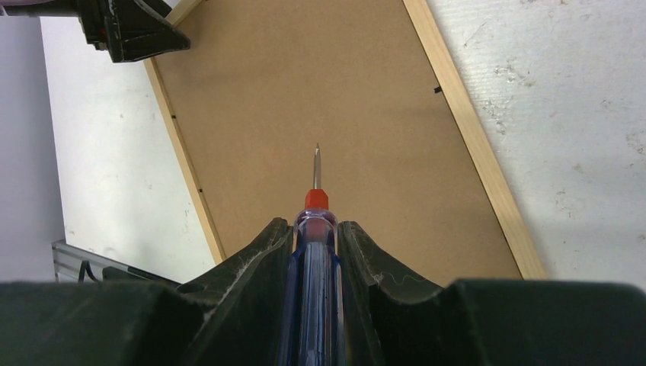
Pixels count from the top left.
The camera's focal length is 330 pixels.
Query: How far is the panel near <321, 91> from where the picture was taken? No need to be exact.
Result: 323 mm
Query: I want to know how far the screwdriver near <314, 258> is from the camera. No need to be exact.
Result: 123 mm
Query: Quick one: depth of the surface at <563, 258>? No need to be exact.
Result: 245 mm
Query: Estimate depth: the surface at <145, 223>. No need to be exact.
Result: 510 mm
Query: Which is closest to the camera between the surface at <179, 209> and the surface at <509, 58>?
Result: the surface at <509, 58>
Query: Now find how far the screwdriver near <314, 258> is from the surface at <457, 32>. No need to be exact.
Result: 231 mm
